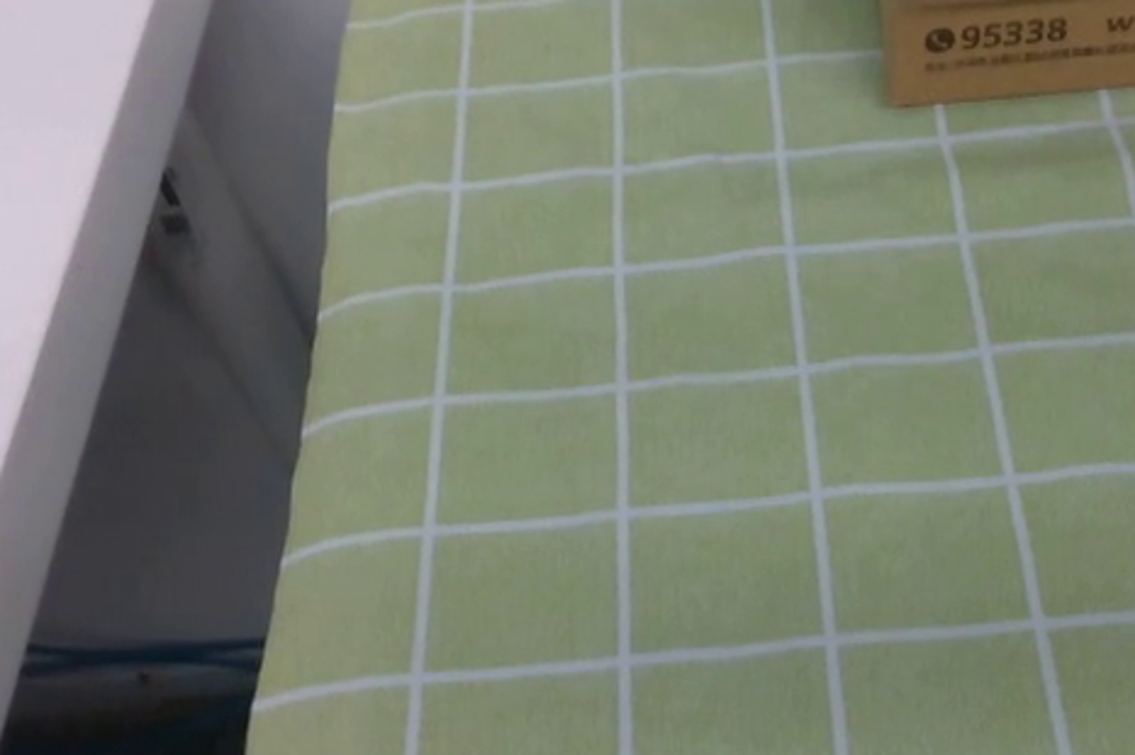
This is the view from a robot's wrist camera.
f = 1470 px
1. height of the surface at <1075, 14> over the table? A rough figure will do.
~4cm
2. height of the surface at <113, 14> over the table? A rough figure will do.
~0cm
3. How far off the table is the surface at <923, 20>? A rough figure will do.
~4cm
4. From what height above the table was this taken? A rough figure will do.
~33cm
